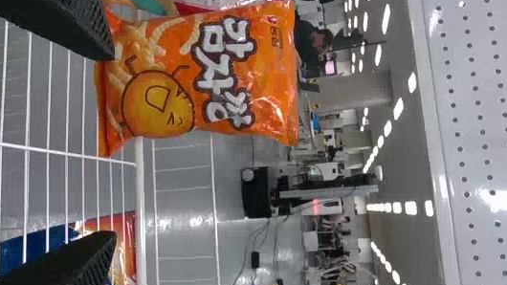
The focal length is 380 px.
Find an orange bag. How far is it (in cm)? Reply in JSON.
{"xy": [216, 72], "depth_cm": 39.9}
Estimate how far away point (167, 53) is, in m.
0.392
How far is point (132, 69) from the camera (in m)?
0.387
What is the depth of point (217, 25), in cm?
40.5
